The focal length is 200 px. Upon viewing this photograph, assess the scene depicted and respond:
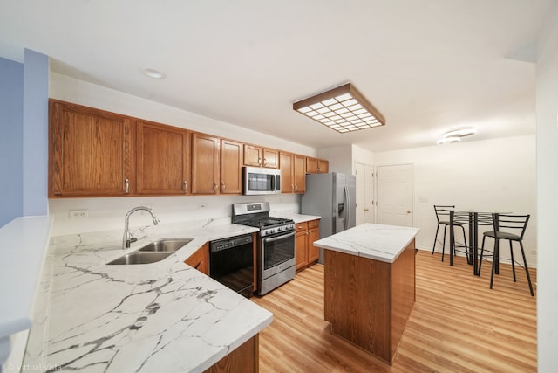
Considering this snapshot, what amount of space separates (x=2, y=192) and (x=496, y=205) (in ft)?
22.2

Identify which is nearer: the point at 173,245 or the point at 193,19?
the point at 193,19

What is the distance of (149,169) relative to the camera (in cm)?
206

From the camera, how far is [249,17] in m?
1.19

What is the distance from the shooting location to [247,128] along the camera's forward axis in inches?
132

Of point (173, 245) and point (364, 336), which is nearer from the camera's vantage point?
point (364, 336)

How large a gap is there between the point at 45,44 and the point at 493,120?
16.1 ft

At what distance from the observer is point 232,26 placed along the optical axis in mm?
1259

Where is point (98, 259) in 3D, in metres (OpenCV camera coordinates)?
(-1.36, 0.54, 1.54)

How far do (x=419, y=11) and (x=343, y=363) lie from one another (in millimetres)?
2489

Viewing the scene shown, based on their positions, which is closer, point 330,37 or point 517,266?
point 330,37

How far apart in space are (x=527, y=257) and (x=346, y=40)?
506 cm

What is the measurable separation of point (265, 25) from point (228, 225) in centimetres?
235

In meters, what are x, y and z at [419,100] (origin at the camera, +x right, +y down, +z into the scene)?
(1.57, -0.95, 2.28)

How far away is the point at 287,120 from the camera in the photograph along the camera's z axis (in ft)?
9.73

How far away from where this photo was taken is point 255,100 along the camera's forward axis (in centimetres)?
228

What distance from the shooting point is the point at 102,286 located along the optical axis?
109 cm

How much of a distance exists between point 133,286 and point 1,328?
35.0 inches

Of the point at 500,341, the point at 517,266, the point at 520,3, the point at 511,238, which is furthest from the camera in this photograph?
the point at 517,266

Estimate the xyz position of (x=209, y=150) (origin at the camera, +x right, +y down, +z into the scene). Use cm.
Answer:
(-86, -44, 253)

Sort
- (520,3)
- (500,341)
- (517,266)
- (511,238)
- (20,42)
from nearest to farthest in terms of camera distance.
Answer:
(520,3)
(20,42)
(500,341)
(511,238)
(517,266)

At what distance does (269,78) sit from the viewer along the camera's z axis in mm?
1835

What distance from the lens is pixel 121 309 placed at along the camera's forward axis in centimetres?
88
